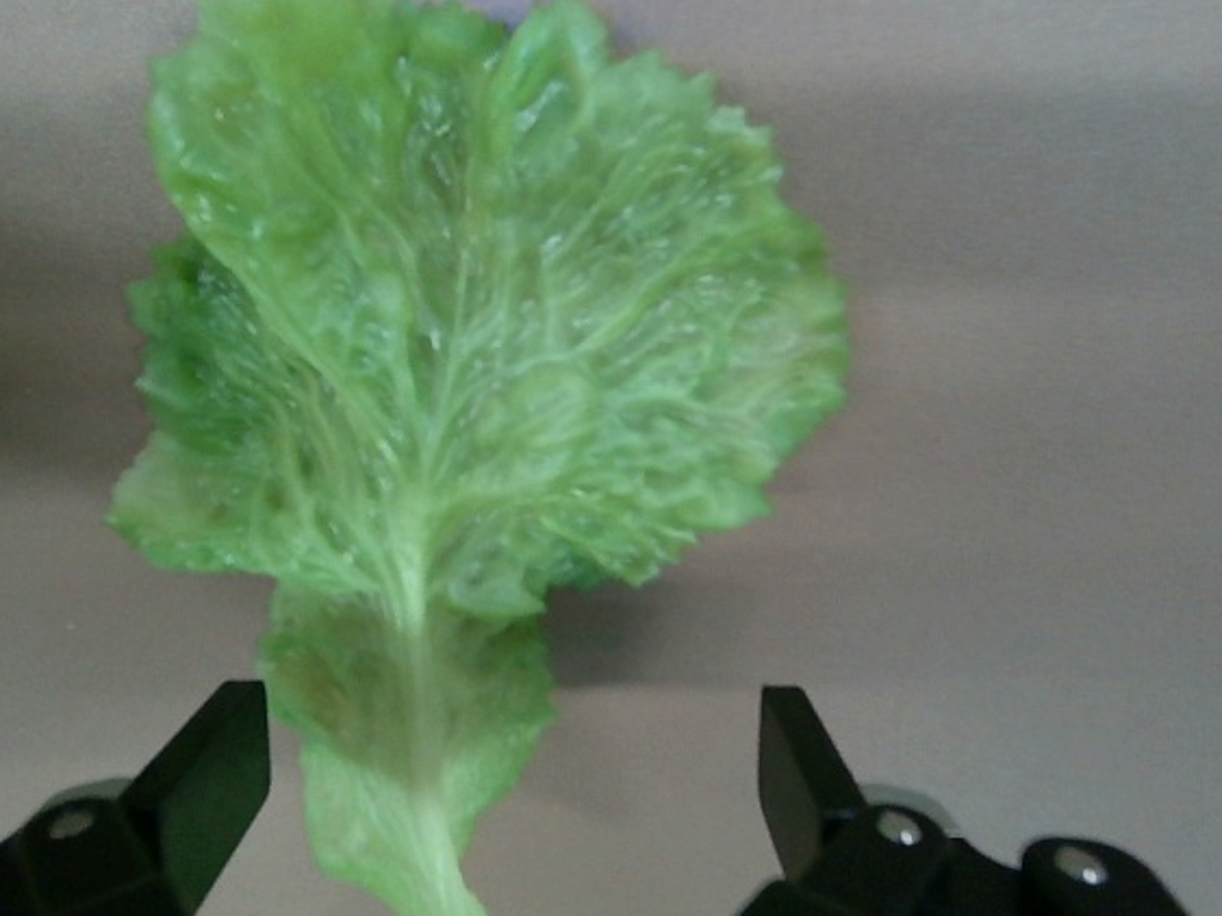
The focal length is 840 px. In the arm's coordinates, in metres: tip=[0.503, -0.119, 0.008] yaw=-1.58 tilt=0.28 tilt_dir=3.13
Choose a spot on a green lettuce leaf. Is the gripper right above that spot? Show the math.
Green lettuce leaf: pixel (491, 320)
Going straight down, the gripper lands at: (521, 688)
Offset right in the picture ≈ -0.002 m
Offset up in the picture ≈ 0.078 m
Picture right, in the arm's axes = (cos(yaw), sin(yaw)) = (cos(-1.58), sin(-1.58)) = (-0.009, -1.000)
Picture up, in the arm's axes = (-sin(yaw), cos(yaw)) = (1.000, -0.009)
Move = offset right × picture right + offset up × picture up = -0.002 × (-0.009, -1.000) + 0.078 × (1.000, -0.009) = (0.078, 0.001) m
Target = tip + move = (0.503, -0.119) + (0.078, 0.001) = (0.581, -0.118) m
Length of the move = √(0.078² + 0.001²) = 0.078 m
Lined up (within 0.02 m)? 0.078 ≥ 0.02, so no
